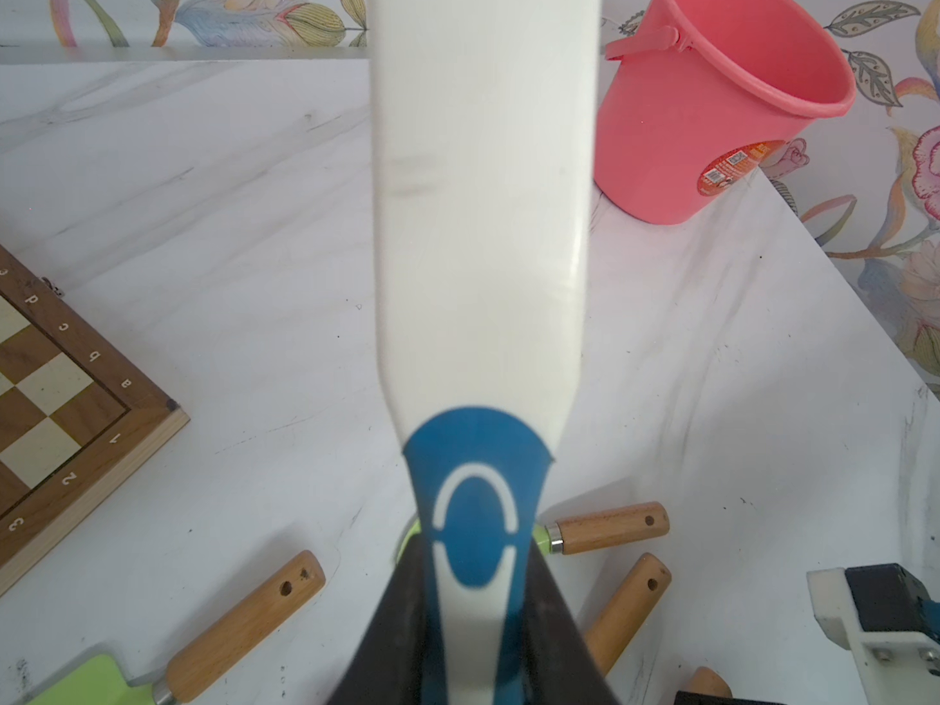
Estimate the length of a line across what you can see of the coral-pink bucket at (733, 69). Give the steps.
Physical span ≈ 16.7 cm
Opposite edges: (647, 10), (753, 169)
Span in pixels = √((753 − 647)² + (169 − 10)²) = 191 px
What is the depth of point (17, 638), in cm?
21.9
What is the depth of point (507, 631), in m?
0.064
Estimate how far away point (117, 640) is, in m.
0.229
